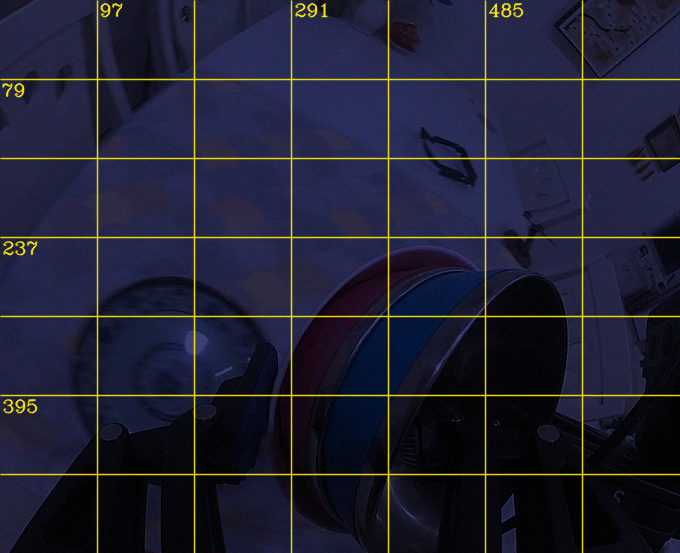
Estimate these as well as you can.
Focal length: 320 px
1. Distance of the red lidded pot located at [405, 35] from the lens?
742 mm
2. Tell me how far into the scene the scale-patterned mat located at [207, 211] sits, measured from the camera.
319 mm
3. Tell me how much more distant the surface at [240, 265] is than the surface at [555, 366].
189 mm
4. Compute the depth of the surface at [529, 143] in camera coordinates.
890 mm
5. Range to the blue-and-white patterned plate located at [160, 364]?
232 mm
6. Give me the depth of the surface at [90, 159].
264 mm
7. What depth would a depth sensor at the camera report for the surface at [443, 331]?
77 mm
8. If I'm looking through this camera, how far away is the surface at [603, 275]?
534 mm
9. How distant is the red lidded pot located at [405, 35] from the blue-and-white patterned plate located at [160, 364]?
990 mm
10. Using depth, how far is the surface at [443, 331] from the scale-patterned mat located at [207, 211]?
305 mm
